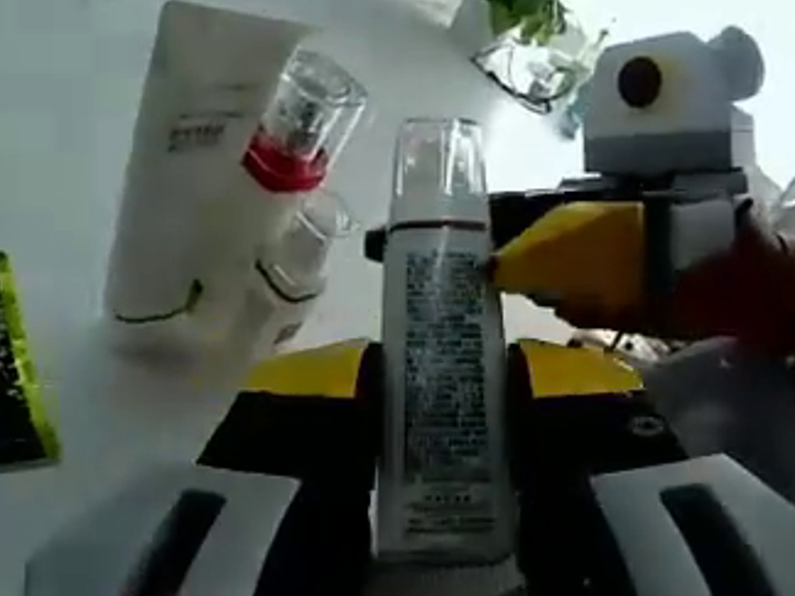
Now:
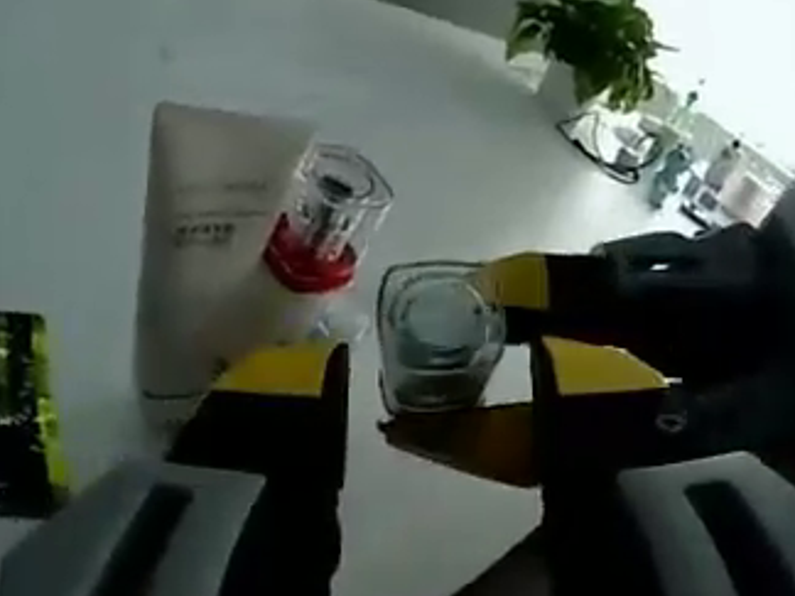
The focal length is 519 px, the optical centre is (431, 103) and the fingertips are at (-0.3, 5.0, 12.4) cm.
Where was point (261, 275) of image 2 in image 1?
[241, 179]
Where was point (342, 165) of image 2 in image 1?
[318, 69]
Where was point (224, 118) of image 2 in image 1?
[222, 18]
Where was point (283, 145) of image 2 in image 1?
[273, 46]
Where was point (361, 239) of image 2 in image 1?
[336, 138]
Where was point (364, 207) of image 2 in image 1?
[340, 106]
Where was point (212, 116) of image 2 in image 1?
[211, 15]
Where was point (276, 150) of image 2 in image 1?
[266, 50]
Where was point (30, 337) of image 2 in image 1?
out of view
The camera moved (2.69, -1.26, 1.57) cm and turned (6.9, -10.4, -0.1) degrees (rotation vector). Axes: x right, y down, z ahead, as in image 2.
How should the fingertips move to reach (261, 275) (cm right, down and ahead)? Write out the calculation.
In image 1: (241, 179)
Lens distortion: significant, but it mostly cancels in the depth
Corrected for the turn = (241, 179) rotated by (-6.9, 10.4, 0.1) degrees = (339, 239)
Disparity in x = 339 − 261 = 78 px
Pixels from centre = 339 − 431 = -92 px
Depth = (focal length × move right − pixels from centre × move ahead) / disparity = (519 × 2.69 − (-92) × 1.57) / 78 = (1396.11 − (-144.44)) / 78 = 1540.55 / 78 = 19.8 cm
Right of the camera ≈ -7.0 cm
Down from the camera ≈ 7.1 cm
Offset = (right, down, depth) − fingertips = (-7.0, 7.1, 19.8) − (-0.3, 5.0, 12.4) = (-6.7, 2.1, 7.4) cm
Between the fingers? no
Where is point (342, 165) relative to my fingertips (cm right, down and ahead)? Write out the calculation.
In image 1: (318, 69)
Lens distortion: small
Corrected for the turn = (318, 69) rotated by (-6.9, 10.4, 0.1) degrees = (414, 132)
Disparity in x = 414 − 342 = 72 px
Pixels from centre = 414 − 431 = -17 px
Depth = (focal length × move right − pixels from centre × move ahead) / disparity = (519 × 2.69 − (-17) × 1.57) / 72 = (1396.11 − (-26.69)) / 72 = 1422.8 / 72 = 19.8 cm
Right of the camera = (x − centre x) × depth / focal length = (342 − 431) × 19.8 / 519 = -3.4 cm
Down from the camera = (y − centre y) × depth / focal length = (165 − 103) × 19.8 / 519 = 2.4 cm
Offset = (right, down, depth) − fingertips = (-3.4, 2.4, 19.8) − (-0.3, 5.0, 12.4) = (-3.1, -2.6, 7.4) cm
Between the fingers? no
